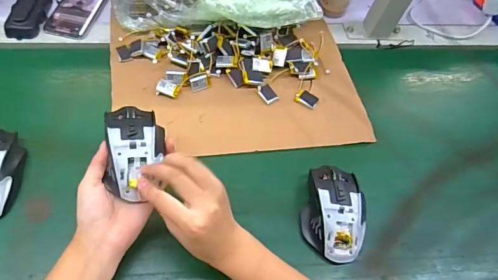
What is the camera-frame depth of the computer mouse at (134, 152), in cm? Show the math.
Edges: (134, 106), (132, 203)
Real span across the view ~ 10.6 cm
Apparent span = sqrt((134 - 132)**2 + (203 - 106)**2) = 97 px
Focal length ~ 390 px
Distance = focal length * real span / apparent span = 390 * 10.6 / 97 = 42.6 cm
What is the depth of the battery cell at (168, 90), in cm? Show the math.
Edges: (156, 85), (179, 92)
Real span across the view ~ 3.5 cm
Apparent span = sqrt((179 - 156)**2 + (92 - 85)**2) = 24 px
Distance = focal length * real span / apparent span = 390 * 3.5 / 24 = 56.9 cm
